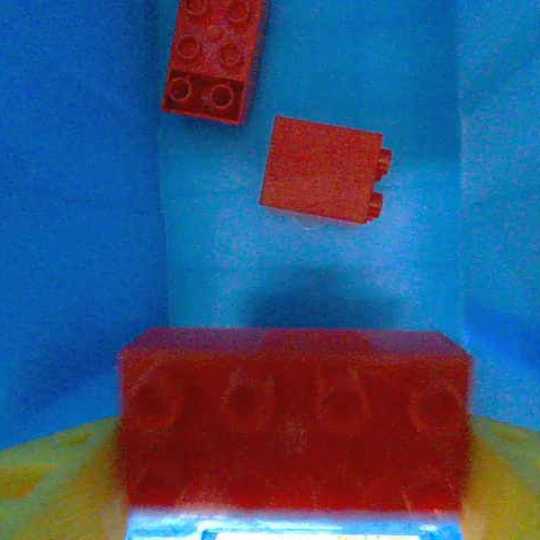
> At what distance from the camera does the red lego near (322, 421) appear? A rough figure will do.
3 inches
